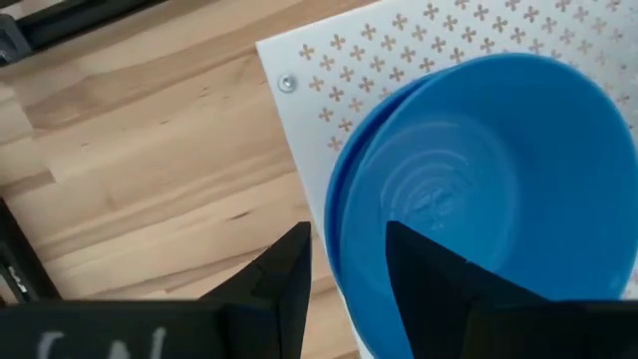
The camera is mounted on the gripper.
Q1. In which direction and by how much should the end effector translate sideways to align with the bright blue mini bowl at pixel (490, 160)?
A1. Right by 7.4 centimetres.

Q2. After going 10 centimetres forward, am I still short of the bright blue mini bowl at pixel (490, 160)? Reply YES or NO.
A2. NO.

